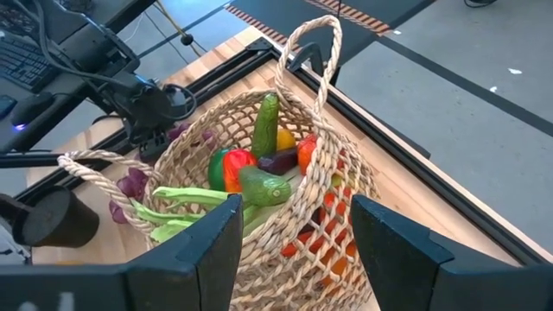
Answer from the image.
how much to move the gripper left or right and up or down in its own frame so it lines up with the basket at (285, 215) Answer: right 1 mm, down 94 mm
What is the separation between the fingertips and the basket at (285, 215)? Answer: 167 mm
